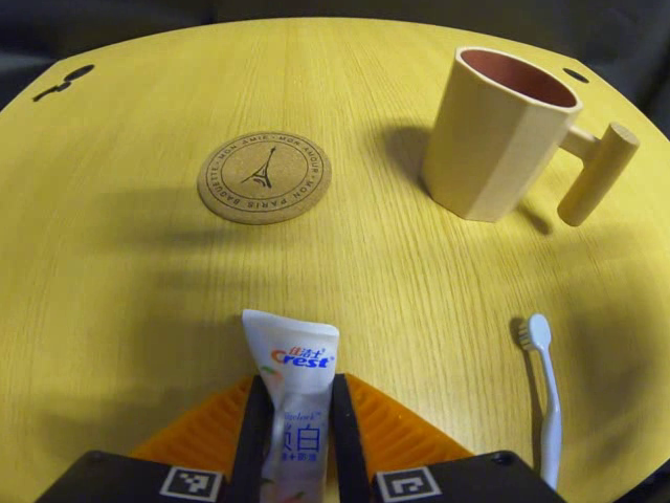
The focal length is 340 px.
[INFO] nearer the camera, the cork coaster or the white toothpaste tube: The white toothpaste tube.
[INFO] width across the cork coaster: 93 millimetres.
[INFO] distance camera to the cup: 127 millimetres.
[INFO] the white toothpaste tube @ (294, 346) to the toothbrush @ (536, 332) straight line: 139 millimetres.
